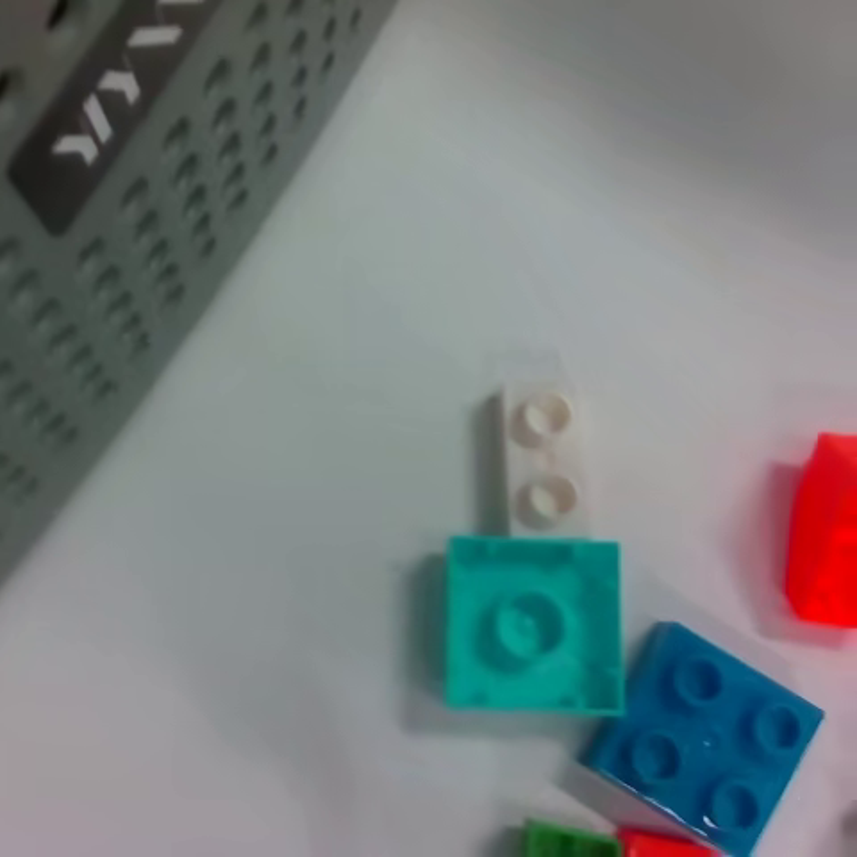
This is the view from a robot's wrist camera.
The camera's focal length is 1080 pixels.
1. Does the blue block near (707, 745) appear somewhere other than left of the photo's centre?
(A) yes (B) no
A
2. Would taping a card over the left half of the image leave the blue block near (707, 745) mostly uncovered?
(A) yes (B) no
A
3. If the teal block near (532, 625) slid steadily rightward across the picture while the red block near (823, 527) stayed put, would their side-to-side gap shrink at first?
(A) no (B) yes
B
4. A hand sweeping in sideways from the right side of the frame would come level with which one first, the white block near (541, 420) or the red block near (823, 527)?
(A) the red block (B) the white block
A
